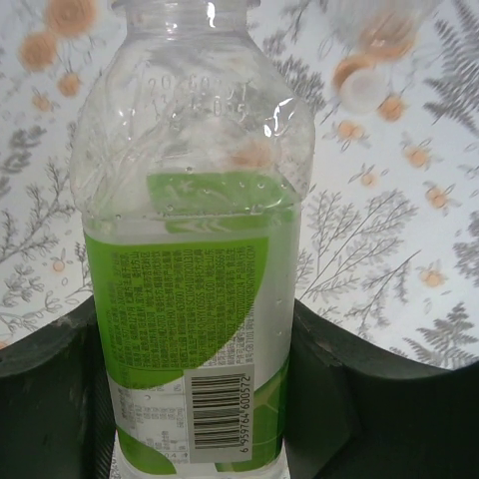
The camera sees the white-sided cap at pixel (364, 89) at a depth of 30.3cm.
The segment joining the white-sided cap at pixel (364, 89) and the bottle at pixel (192, 159) has a length of 27.9cm.
The white-sided cap at pixel (364, 89) is approximately 3.9cm in width.
